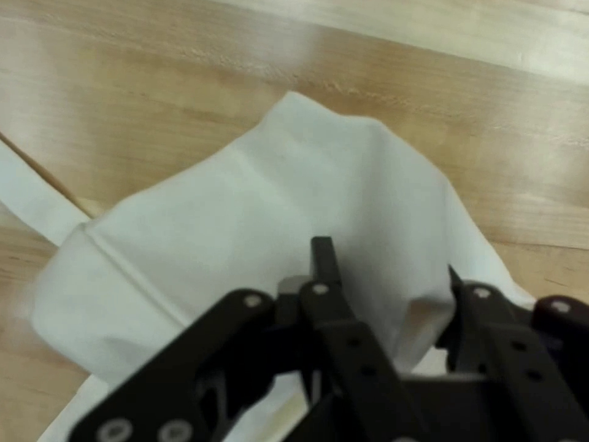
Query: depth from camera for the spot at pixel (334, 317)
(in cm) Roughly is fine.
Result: Close to 11 cm.
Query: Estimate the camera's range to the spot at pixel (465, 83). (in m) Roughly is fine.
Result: 0.21 m, roughly.
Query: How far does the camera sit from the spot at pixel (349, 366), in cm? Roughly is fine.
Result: Estimated at 9 cm.
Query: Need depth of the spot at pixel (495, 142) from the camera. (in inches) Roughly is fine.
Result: Approximately 8 in.
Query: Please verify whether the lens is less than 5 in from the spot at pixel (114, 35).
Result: no
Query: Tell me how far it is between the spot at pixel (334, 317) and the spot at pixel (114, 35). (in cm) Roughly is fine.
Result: That's roughly 18 cm.
